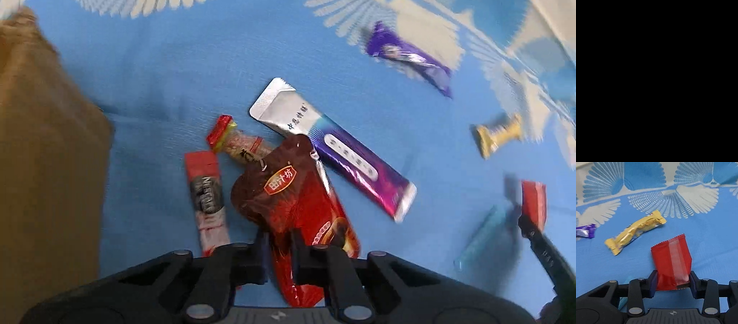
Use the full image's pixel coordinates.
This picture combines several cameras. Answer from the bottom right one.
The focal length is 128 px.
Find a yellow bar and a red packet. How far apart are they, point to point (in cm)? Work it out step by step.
Yellow bar: at (635, 233), depth ≈ 22.7 cm
Red packet: at (673, 262), depth ≈ 14.3 cm
Gap in the image plane ≈ 8.0 cm
Depth gap = 22.7 - 14.3 = 8.4 cm
Total distance = sqrt(gap in the image plane^2 + depth gap^2) = sqrt(8.0^2 + 8.4^2) = 11.6 cm
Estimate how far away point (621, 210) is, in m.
0.304
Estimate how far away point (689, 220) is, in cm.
26.2
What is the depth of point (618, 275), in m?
0.177
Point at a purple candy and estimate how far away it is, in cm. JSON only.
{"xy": [576, 233], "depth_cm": 23.3}
